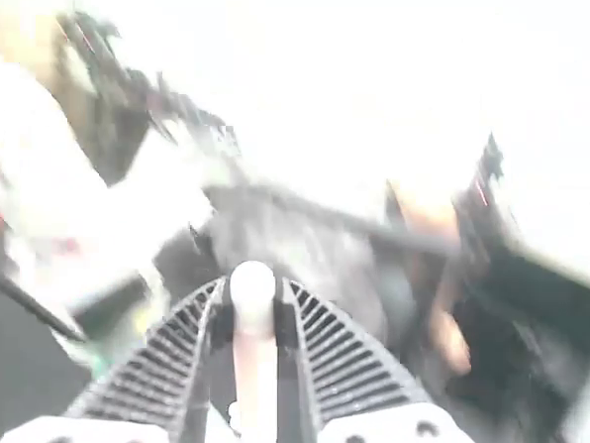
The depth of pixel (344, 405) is 8.4 centimeters.
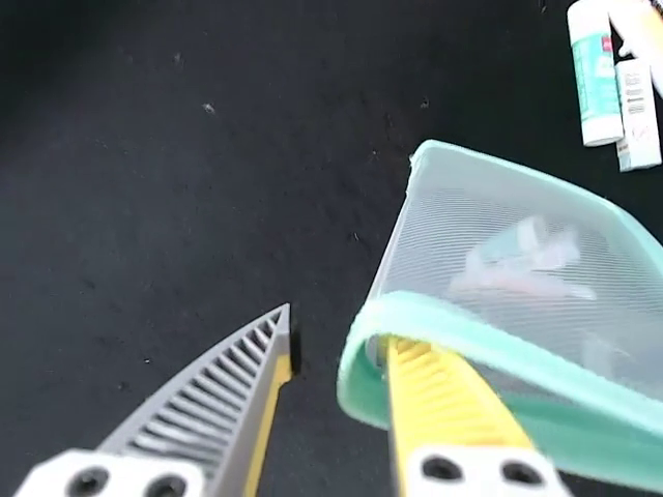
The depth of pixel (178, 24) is 32.9 centimeters.
